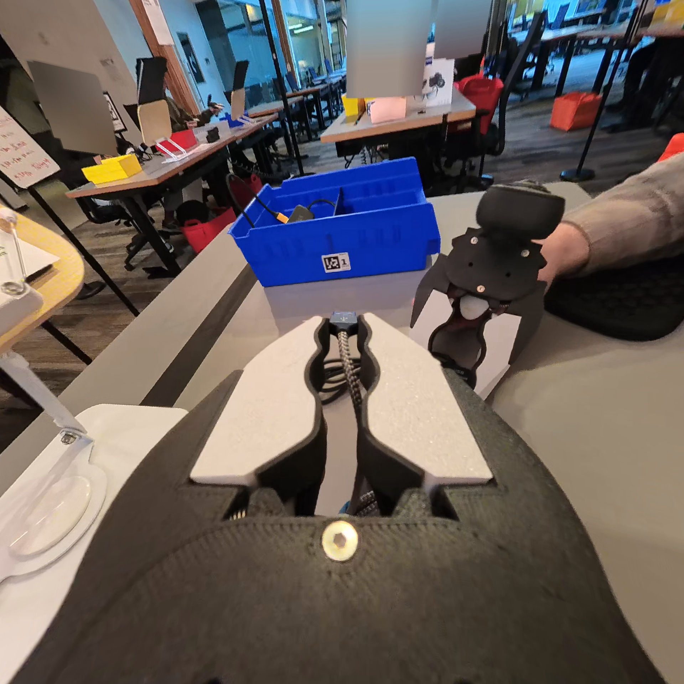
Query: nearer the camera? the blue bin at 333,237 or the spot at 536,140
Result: the blue bin at 333,237
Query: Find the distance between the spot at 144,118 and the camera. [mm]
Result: 1921 millimetres
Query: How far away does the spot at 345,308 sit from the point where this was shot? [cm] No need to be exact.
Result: 40 centimetres
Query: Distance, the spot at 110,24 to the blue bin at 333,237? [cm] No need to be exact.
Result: 738 centimetres
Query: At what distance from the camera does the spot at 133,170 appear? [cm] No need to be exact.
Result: 201 centimetres
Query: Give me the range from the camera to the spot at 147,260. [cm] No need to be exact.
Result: 272 centimetres
